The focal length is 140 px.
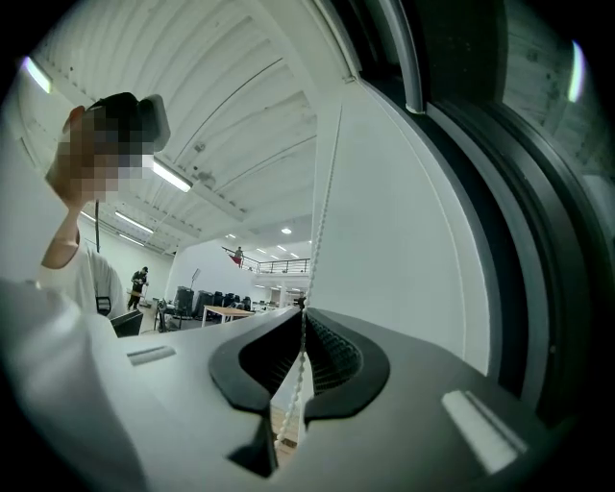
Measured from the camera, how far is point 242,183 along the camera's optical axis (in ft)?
5.615

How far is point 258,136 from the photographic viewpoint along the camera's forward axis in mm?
1153

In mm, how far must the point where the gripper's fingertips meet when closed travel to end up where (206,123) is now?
1707

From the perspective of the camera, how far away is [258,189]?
1.818m

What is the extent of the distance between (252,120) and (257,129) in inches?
3.58

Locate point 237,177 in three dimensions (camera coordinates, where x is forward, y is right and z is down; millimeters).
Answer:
(1614, -853, -777)

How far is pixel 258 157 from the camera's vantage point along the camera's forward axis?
1.359 metres

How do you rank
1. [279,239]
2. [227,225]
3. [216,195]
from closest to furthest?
[216,195]
[227,225]
[279,239]

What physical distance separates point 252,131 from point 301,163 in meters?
0.583

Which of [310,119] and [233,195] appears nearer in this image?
[310,119]

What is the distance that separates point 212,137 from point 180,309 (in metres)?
3.939

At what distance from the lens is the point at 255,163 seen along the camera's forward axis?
1.441 meters

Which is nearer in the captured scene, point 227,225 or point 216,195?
point 216,195

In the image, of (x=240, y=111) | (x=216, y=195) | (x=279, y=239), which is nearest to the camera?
(x=240, y=111)

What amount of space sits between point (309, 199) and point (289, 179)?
1.168ft

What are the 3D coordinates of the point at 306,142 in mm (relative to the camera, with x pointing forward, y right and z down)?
(1202, -7, -907)

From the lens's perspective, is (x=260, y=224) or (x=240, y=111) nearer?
(x=240, y=111)

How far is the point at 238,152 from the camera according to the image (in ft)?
4.262

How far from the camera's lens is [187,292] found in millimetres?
3224

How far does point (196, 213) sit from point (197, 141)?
1706mm

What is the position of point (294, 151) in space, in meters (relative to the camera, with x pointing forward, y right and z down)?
(1.294, -0.121, -0.873)

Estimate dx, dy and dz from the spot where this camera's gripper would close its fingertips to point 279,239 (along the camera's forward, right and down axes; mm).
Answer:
(3519, -695, -60)

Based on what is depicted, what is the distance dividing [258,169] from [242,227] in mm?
1082

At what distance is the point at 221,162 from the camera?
1.408m

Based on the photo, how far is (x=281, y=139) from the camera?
1183mm
